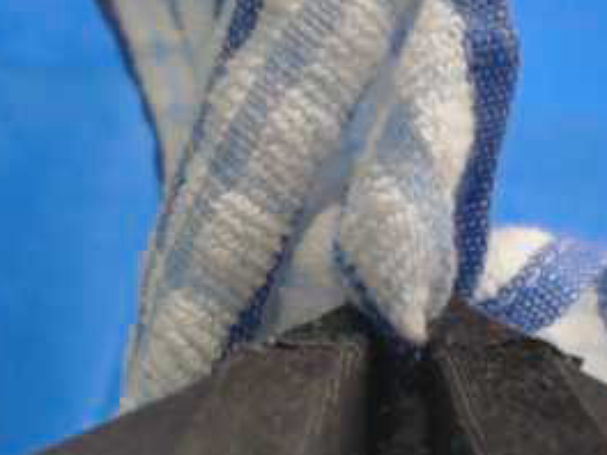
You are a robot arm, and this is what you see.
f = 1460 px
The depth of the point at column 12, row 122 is 70.2 centimeters.
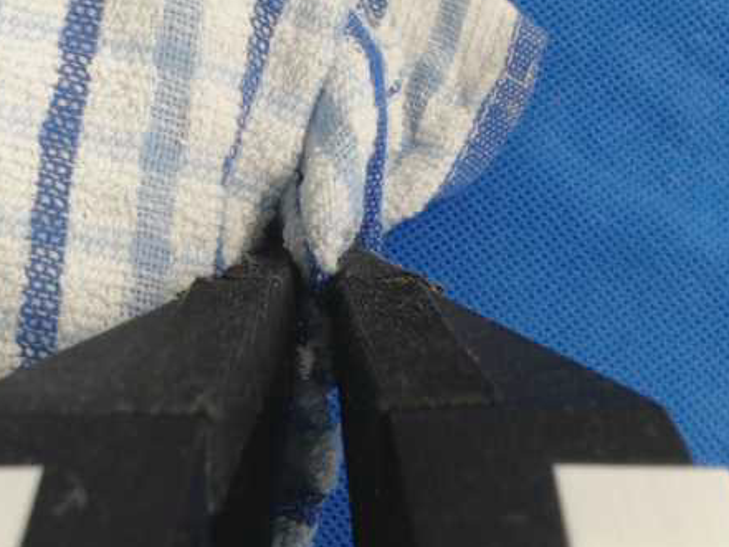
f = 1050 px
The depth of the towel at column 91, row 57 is 12.8 centimeters.
